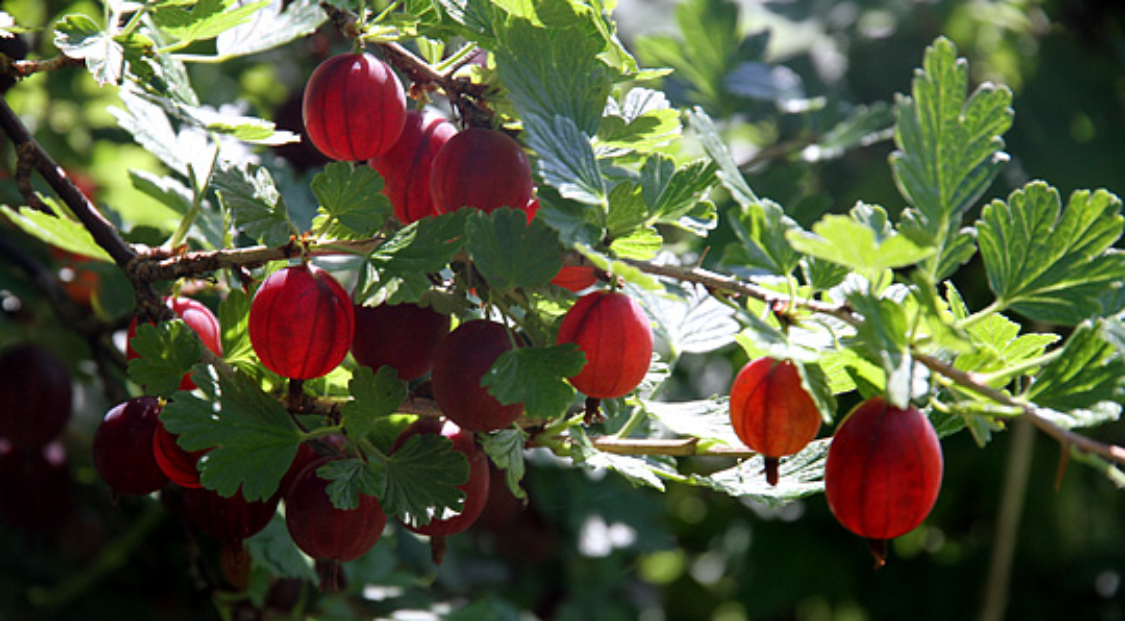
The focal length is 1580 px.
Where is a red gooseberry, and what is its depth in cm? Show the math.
Position in the image: (882, 472)
Edges: (878, 563), (890, 405)
Size in pixels = sqrt((890 - 878)^2 + (563 - 405)^2) = 158 px
Physical size: about 2.4 cm
Distance from the camera = focal length * physical size / size in pixels = 1580 * 2.4 / 158 = 24.0 cm
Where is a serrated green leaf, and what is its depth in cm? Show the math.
Position in the image: (948, 142)
Edges: (934, 274), (953, 44)
Size in pixels = sqrt((953 - 934)^2 + (274 - 44)^2) = 231 px
Physical size: about 3.4 cm
Distance from the camera = focal length * physical size / size in pixels = 1580 * 3.4 / 231 = 23.3 cm
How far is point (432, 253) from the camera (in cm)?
24.0
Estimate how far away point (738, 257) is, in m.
0.238
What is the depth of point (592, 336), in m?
0.244
